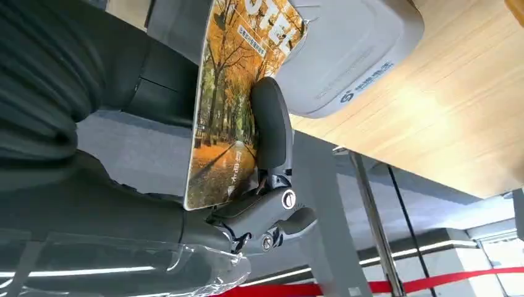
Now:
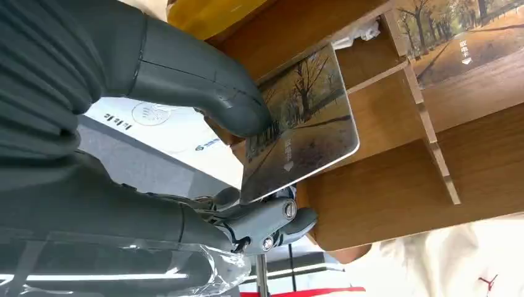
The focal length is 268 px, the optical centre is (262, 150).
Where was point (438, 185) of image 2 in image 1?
out of view
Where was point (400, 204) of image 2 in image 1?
out of view
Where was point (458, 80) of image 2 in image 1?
out of view
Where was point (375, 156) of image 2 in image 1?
out of view
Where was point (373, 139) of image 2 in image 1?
out of view
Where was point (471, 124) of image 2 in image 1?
out of view
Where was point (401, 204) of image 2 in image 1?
out of view
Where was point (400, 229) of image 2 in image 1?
out of view
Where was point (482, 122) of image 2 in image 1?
out of view
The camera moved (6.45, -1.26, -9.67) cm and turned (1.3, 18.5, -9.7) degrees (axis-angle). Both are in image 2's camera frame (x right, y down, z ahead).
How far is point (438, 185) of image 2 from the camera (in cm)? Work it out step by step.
Same point in image 1: out of view, so can't triangulate
Depth by eye ≈ 17.2 cm
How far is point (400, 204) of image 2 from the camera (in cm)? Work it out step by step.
Same point in image 1: out of view, so can't triangulate
Depth by eye ≈ 18.1 cm
